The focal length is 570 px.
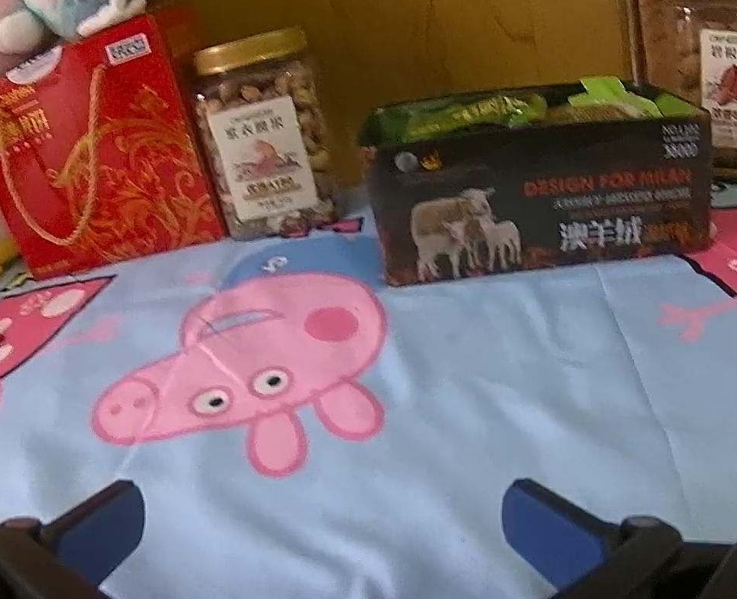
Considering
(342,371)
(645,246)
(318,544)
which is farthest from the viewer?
(645,246)

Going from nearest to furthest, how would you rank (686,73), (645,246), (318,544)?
(318,544) < (645,246) < (686,73)

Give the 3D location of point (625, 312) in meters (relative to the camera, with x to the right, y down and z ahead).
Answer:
(0.128, 0.004, 0.265)

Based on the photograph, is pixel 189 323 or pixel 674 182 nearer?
pixel 674 182

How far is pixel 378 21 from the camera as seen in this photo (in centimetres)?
47.5

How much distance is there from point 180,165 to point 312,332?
203 millimetres

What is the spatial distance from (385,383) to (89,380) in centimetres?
17.6

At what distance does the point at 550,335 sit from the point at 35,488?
0.847 feet

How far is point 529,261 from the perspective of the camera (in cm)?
31.2

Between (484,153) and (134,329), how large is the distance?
0.236m

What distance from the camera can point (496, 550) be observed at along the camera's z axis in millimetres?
173

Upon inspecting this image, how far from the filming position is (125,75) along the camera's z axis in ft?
1.232

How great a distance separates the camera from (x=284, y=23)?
47.9 centimetres

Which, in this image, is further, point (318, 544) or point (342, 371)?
point (342, 371)

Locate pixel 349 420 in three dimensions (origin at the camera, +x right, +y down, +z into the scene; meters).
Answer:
(-0.008, 0.051, 0.240)

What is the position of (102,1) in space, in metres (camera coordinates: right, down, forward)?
(-0.198, -0.235, 0.363)

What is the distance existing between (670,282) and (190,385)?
261mm

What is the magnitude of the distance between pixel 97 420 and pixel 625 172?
30.8 cm

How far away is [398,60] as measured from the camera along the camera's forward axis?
494mm

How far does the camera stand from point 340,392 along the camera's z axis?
0.256 meters

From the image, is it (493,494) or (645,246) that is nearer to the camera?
(493,494)

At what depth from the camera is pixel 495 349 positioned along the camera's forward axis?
26.1 cm

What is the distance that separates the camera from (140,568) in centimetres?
18.7
